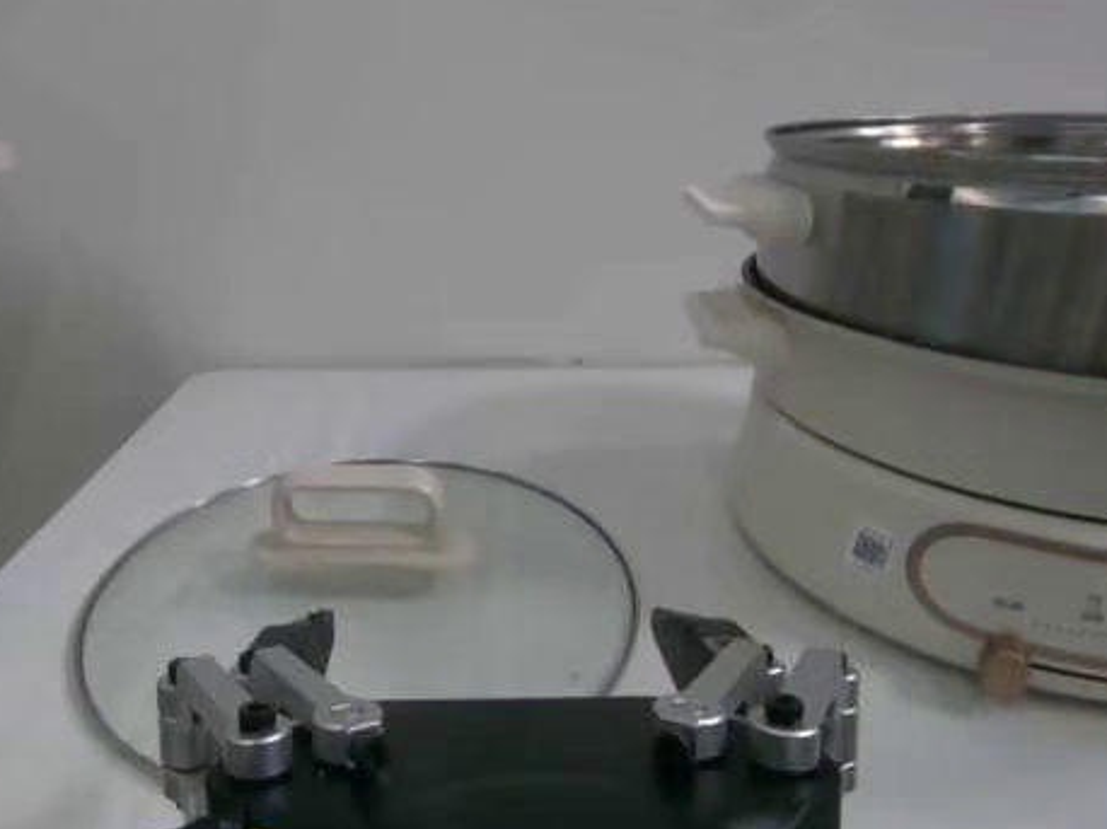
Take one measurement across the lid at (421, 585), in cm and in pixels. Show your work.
True span: about 28.3 cm
Endpoints: (79, 641), (618, 554)
Span in the image = sqrt((618 - 79)^2 + (641 - 554)^2) = 546 px
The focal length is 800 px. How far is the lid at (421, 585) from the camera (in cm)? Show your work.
Depth = focal length * true span / span in the image = 800 * 28.3 / 546 = 41.5 cm
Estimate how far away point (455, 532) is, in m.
0.41
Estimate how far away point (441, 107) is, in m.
0.65
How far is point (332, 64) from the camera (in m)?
0.64
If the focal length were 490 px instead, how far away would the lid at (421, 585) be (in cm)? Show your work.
Depth = focal length * true span / span in the image = 490 * 28.3 / 546 = 25.4 cm
